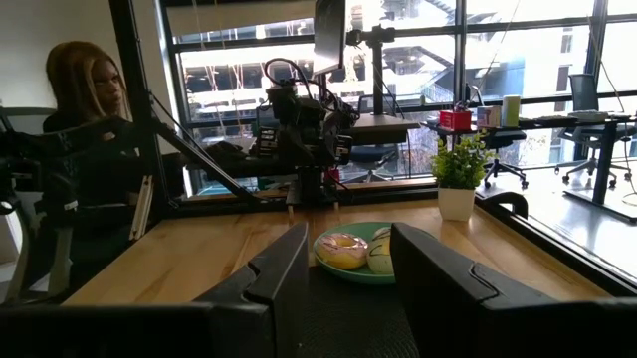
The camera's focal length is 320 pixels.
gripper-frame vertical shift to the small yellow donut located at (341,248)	down by 21.1 centimetres
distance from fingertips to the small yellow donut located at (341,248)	38.8 centimetres
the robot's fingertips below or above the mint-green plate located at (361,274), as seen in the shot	above
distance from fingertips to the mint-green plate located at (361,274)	34.7 centimetres
